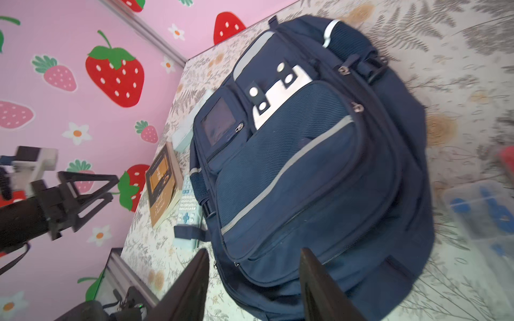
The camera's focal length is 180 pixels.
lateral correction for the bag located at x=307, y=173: Right.
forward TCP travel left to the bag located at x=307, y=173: 0.102 m.
